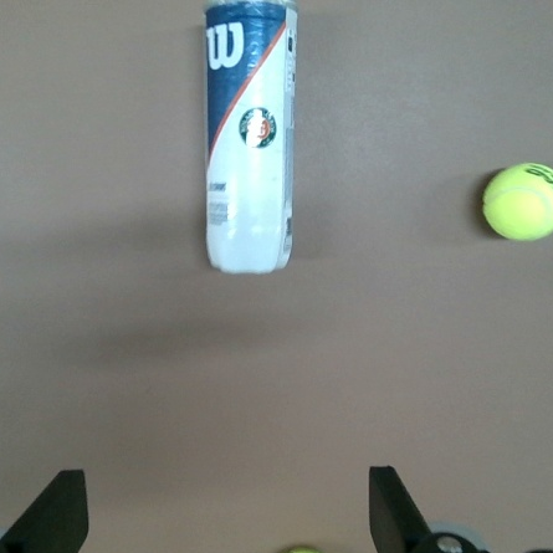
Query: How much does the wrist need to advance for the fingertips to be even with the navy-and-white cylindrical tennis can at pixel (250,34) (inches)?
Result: 8.7 in
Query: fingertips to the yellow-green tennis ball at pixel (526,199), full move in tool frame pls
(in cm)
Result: Right by 23.7 cm / up by 11.6 cm / forward by 25.2 cm
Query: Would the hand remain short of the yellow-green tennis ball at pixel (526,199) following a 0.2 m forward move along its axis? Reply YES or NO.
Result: YES
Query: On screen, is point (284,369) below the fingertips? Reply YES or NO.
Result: NO
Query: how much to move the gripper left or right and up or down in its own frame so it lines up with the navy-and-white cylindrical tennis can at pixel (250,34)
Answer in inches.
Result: Right by 0.2 in / up by 9.2 in
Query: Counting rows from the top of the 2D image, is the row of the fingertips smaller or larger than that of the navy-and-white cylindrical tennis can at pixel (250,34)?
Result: Larger
